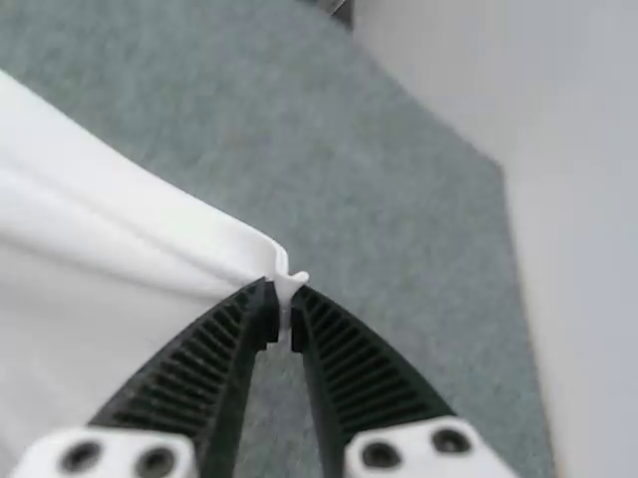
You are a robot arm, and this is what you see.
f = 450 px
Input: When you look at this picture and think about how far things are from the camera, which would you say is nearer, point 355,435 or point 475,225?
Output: point 355,435
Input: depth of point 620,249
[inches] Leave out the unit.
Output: 18.8
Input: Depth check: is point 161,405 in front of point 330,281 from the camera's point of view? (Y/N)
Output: Y
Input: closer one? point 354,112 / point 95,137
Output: point 95,137
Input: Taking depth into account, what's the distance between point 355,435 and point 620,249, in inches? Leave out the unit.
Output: 20.0
